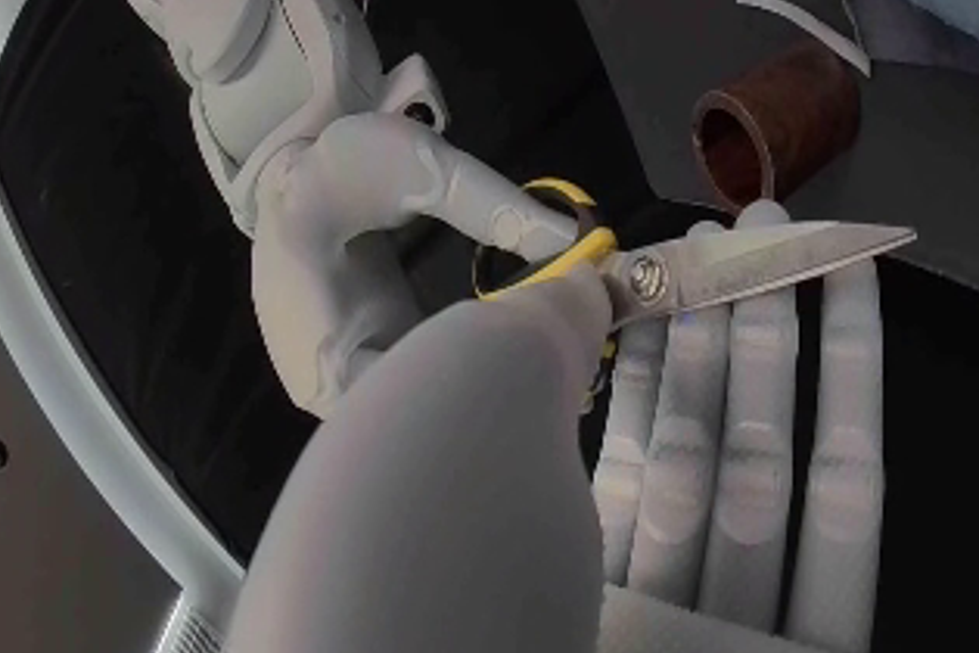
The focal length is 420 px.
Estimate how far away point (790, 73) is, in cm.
23.5
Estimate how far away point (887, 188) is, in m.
0.245
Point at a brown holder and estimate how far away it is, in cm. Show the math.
Position in the image: (790, 116)
Edges: (752, 72), (809, 175)
Apparent size = √((809 − 752)² + (175 − 72)²) = 118 px
True size ≈ 7.1 cm
Distance from the camera = focal length × true size ÷ apparent size = 420 × 7.1 ÷ 118 = 25.3 cm
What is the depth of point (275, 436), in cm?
115.0
